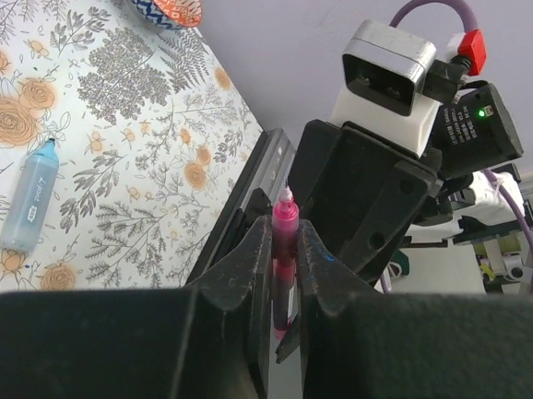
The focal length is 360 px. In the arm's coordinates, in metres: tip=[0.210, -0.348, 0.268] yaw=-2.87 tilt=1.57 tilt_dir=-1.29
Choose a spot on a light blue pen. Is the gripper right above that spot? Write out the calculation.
Light blue pen: pixel (23, 224)
Where the gripper would land: left of the image
Offset right in the image ≈ -0.017 m, ignoring height (the point only appears right of the landing spot because of the viewpoint)
Offset up in the image ≈ 0.069 m
Image right, in the arm's axes = (cos(yaw), sin(yaw)) = (cos(-2.87), sin(-2.87)) = (-0.963, -0.268)
Image up, in the arm's axes = (-sin(yaw), cos(yaw)) = (0.268, -0.963)
Move = offset right · image right + offset up · image up = -0.017 · (-0.963, -0.268) + 0.069 · (0.268, -0.963) = (0.035, -0.062) m
Target = tip + move = (0.210, -0.348) + (0.035, -0.062) = (0.245, -0.410) m
Length of the move = √(0.035² + (-0.062)²) = 0.071 m
Lined up (within 0.02 m)? 0.071 ≥ 0.02, so no
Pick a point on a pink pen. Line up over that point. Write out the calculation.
Pink pen: pixel (286, 211)
Where the gripper would land: left of the image
Offset right in the image ≈ -0.015 m, ignoring height (the point only appears right of the landing spot because of the viewpoint)
Offset up in the image ≈ -0.005 m
Image right, in the arm's axes = (cos(yaw), sin(yaw)) = (cos(-2.87), sin(-2.87)) = (-0.963, -0.268)
Image up, in the arm's axes = (-sin(yaw), cos(yaw)) = (0.268, -0.963)
Move = offset right · image right + offset up · image up = -0.015 · (-0.963, -0.268) + (-0.005) · (0.268, -0.963) = (0.013, 0.009) m
Target = tip + move = (0.210, -0.348) + (0.013, 0.009) = (0.223, -0.339) m
Length of the move = √(0.013² + 0.009²) = 0.016 m
Lined up to begin with (within 0.02 m)? 0.016 < 0.02, so yes
